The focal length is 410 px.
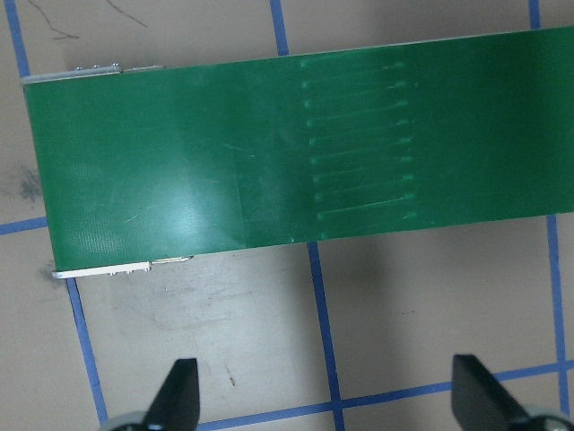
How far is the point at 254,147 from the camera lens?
13.38 inches

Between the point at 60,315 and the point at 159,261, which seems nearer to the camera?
the point at 159,261

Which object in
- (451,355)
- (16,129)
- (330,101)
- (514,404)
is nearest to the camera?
(514,404)

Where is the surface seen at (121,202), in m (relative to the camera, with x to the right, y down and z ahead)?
(-0.138, -0.010, 0.339)

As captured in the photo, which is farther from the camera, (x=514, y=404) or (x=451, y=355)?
(x=451, y=355)

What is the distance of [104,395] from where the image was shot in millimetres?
430

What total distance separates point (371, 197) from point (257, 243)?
10.2cm

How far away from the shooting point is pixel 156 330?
424 millimetres

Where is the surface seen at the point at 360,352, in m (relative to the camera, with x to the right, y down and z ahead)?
(0.072, 0.143, 0.432)

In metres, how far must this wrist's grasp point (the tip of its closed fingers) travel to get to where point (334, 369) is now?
0.29

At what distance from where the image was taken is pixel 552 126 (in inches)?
13.49

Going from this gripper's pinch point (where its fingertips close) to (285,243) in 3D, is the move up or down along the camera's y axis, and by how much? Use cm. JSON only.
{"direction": "up", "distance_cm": 3.4}

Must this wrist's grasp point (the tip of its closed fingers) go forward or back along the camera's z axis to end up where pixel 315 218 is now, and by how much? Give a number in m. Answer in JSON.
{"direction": "forward", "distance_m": 0.185}

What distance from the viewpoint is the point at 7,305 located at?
0.42 m

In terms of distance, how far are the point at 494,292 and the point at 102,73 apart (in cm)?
41.9

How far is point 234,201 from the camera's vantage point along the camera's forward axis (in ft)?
1.12

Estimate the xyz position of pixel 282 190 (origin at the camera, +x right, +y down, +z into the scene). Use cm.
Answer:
(-0.7, -2.0, 34.3)

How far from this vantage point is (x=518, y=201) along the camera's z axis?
0.35m

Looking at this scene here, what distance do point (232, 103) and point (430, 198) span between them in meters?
0.18

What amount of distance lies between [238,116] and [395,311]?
0.825 feet

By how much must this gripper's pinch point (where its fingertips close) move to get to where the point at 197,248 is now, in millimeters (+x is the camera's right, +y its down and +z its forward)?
(-89, -31, 183)

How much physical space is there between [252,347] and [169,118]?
0.24 metres

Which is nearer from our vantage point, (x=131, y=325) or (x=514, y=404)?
(x=514, y=404)

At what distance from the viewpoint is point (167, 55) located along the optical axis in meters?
0.39

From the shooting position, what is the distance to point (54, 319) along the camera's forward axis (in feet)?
1.38

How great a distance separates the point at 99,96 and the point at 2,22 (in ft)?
0.52

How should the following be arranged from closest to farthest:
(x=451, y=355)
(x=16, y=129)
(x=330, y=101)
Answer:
(x=330, y=101) < (x=16, y=129) < (x=451, y=355)
